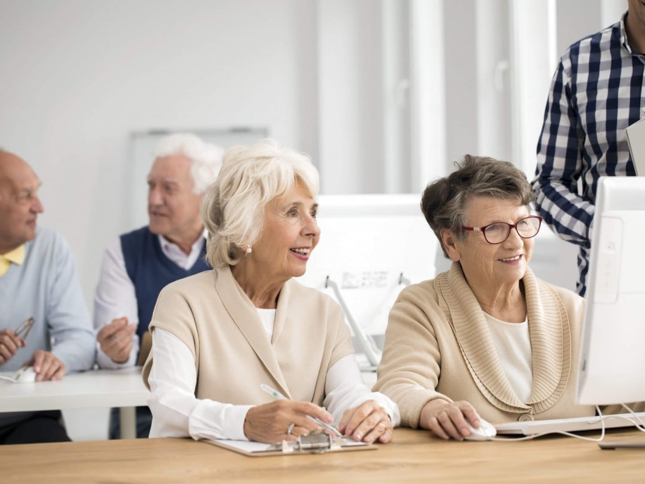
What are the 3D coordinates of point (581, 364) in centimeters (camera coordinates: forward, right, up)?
(139, 44, -21)

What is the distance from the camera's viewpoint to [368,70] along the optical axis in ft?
19.9

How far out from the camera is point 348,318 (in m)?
2.70

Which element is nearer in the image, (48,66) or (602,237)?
(602,237)

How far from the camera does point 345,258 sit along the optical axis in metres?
2.61

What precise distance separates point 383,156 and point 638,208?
4662mm

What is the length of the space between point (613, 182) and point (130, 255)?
8.46 feet

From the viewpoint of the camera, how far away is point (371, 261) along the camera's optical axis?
104 inches

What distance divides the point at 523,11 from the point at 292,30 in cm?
227

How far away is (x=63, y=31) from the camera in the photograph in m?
5.84

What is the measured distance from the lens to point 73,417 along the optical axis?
5687mm

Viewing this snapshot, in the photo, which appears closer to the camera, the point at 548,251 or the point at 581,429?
the point at 581,429

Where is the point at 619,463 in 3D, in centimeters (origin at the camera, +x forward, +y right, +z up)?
(132, 48, -36)

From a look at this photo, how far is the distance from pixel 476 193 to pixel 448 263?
158cm

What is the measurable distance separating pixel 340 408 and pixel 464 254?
0.49m

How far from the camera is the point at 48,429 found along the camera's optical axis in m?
2.79

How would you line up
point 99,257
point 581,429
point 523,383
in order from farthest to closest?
point 99,257, point 523,383, point 581,429

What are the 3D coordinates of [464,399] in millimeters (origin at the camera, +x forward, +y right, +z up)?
(1851, 321, -354)

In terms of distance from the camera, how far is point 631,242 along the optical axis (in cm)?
135

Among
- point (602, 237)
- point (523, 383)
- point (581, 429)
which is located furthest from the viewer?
point (523, 383)

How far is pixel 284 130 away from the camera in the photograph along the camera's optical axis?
5959 millimetres

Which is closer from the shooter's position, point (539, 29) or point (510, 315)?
point (510, 315)

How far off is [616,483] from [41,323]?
2517mm
